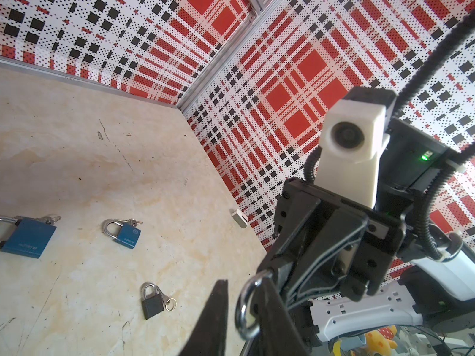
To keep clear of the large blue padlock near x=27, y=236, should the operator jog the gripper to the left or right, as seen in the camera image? right
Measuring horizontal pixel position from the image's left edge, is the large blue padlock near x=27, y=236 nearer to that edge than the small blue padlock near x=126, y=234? yes
